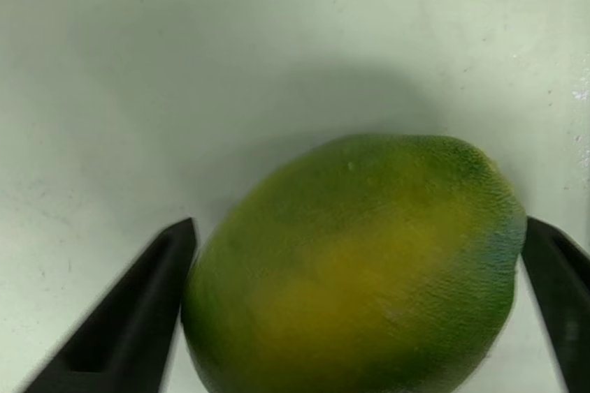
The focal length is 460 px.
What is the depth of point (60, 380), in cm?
7.1
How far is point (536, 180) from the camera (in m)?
0.122
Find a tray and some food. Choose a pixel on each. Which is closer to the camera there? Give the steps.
Tray: at (81, 121), depth ~ 12.9 cm
Food: at (351, 285), depth ~ 7.3 cm
Comparison: 7.3 < 12.9
Closer to the camera: food
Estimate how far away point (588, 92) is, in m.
0.110
